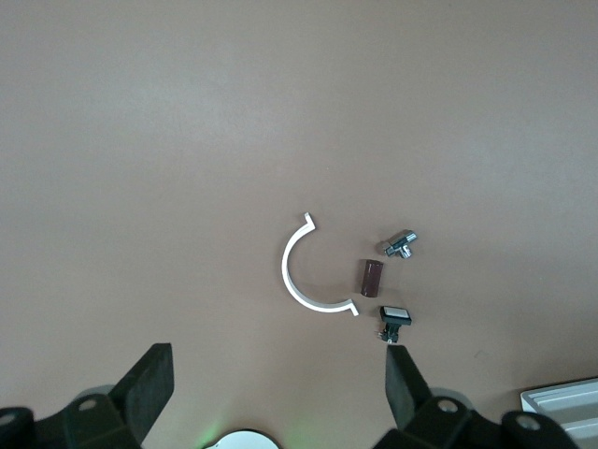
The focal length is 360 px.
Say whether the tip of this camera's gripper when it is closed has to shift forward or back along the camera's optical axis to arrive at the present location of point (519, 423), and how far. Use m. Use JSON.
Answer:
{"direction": "back", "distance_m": 0.068}

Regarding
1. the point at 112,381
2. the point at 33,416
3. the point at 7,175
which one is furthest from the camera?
the point at 112,381

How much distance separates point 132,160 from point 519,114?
26.01 inches

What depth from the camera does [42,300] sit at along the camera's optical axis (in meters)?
0.671

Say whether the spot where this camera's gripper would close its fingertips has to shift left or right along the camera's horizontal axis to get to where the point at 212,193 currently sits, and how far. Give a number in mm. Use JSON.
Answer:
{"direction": "left", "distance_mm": 145}

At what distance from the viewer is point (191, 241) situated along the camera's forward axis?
2.118ft

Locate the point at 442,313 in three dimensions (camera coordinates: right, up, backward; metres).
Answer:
(0.256, -0.155, -0.658)

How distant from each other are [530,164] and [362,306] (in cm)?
37.8

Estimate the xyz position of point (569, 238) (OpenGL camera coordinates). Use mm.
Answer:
(470, -17, -630)

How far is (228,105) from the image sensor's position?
605 millimetres

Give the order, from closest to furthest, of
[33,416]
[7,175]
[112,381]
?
[33,416] < [7,175] < [112,381]

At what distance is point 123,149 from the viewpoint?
620 mm

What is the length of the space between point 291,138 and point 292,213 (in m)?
0.127

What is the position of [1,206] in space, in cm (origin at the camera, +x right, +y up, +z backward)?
(-53.7, 4.0, -64.2)

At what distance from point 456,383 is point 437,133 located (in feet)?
1.518

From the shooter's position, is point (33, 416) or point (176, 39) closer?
point (33, 416)

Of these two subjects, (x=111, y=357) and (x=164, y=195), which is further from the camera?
(x=111, y=357)

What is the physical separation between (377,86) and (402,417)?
0.562 meters

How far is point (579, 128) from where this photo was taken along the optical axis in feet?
1.964

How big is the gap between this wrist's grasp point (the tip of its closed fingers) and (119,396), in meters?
0.070

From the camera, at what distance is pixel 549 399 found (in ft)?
2.139

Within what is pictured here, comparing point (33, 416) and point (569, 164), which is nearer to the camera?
point (33, 416)

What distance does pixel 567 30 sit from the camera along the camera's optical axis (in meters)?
0.574

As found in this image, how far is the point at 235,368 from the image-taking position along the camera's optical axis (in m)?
0.685

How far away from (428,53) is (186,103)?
40.7 centimetres

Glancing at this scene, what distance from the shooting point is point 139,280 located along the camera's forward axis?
660 mm

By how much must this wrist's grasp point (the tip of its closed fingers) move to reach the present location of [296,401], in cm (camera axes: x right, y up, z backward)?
(0.0, -27.1, -53.0)
